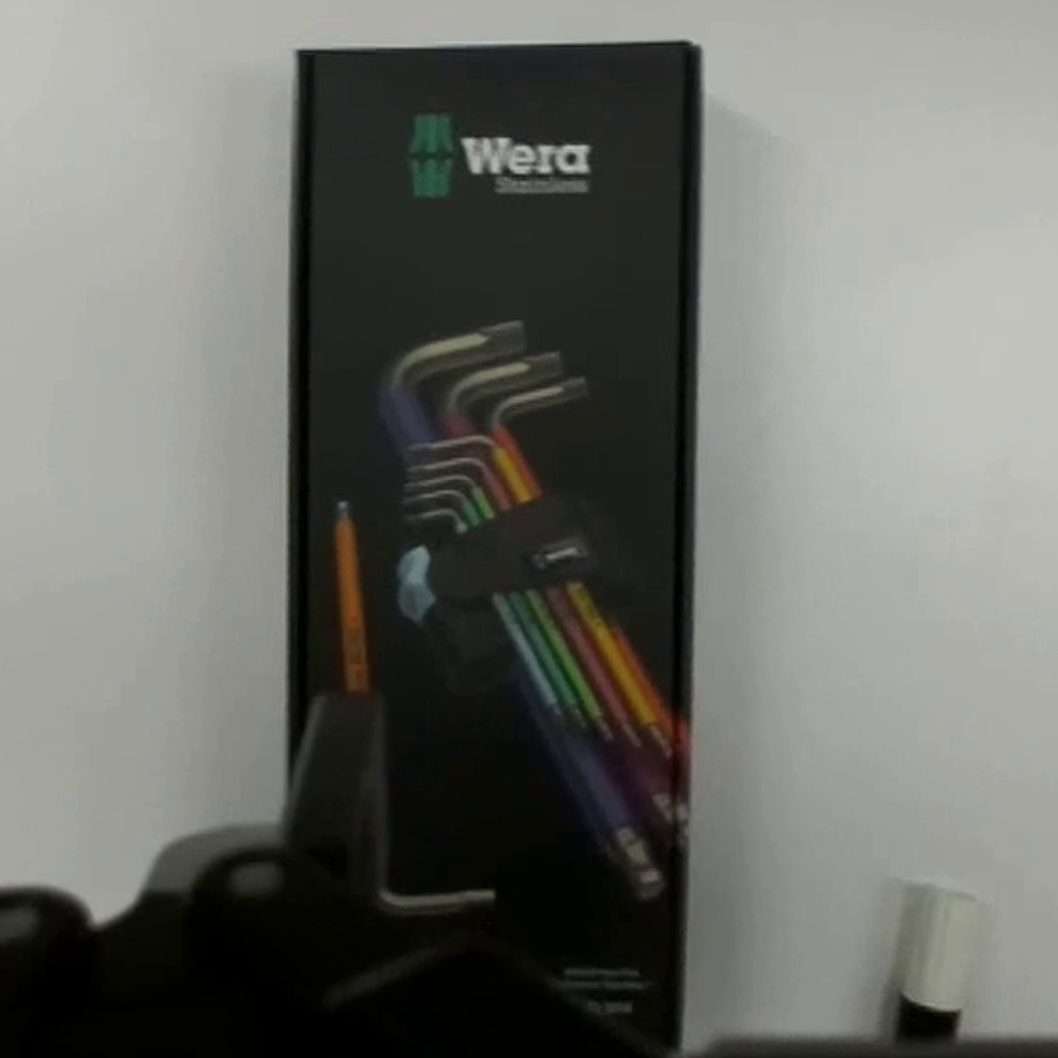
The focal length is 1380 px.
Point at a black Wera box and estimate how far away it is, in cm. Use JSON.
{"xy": [492, 375], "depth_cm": 32.8}
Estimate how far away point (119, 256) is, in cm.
36.6
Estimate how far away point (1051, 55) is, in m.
0.349
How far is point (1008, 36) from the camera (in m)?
0.350
